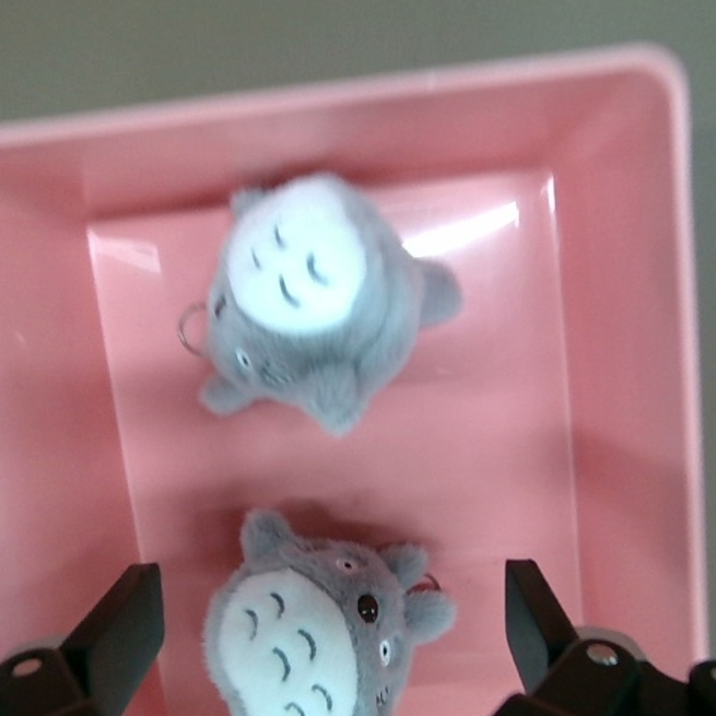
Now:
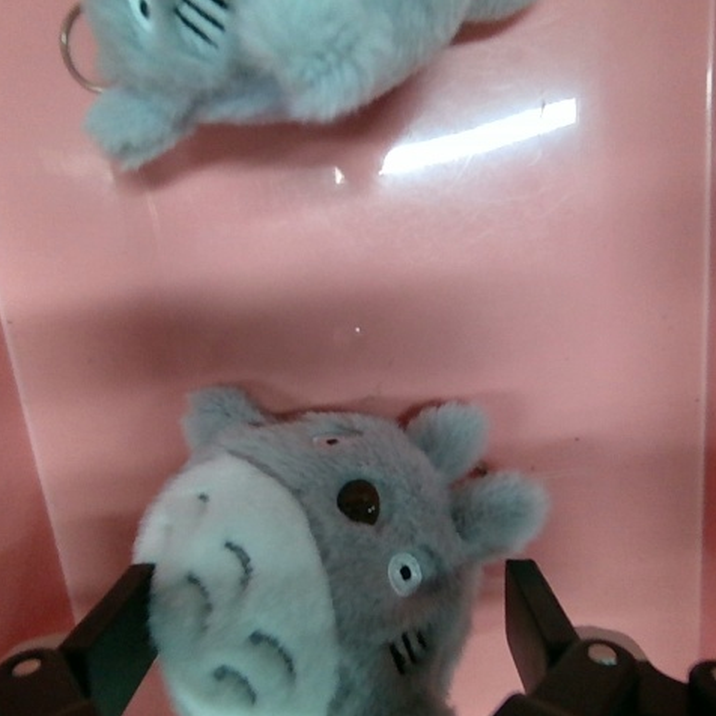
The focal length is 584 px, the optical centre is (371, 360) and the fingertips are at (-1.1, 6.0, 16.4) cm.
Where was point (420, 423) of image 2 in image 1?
[389, 553]
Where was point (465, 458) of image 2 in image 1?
[413, 579]
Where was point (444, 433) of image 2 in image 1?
[403, 563]
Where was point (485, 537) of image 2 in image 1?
[421, 630]
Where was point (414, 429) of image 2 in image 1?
[385, 555]
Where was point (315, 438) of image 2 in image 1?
[337, 562]
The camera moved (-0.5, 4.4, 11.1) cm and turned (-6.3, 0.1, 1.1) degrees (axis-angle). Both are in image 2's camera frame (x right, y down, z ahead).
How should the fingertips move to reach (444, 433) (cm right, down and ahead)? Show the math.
In image 1: (403, 563)
Lens distortion: small
Without the rotation = (403, 563) rotated by (6.3, -0.1, -1.1) degrees = (404, 493)
Shift in y = 493 - 433 = 60 px
Pixels from centre = 493 - 360 = 133 px
Depth = (focal length * move down - pixels from centre * move ahead) / shift = (584 * 4.4 - 133 * 11.1) / 60 = (2569.6 - 1476.3) / 60 = 1093.3 / 60 = 18.2 cm
Right of the camera = (x - centre x) * depth / focal length = (444 - 371) * 18.2 / 584 = 2.3 cm
Down from the camera = (y - centre y) * depth / focal length = (433 - 360) * 18.2 / 584 = 2.3 cm
From the fingertips = (right, down, depth) - fingertips = (2.3, 2.3, 18.2) - (-1.1, 6.0, 16.4) = (3.4, -3.7, 1.8) cm
Between the fingers? no
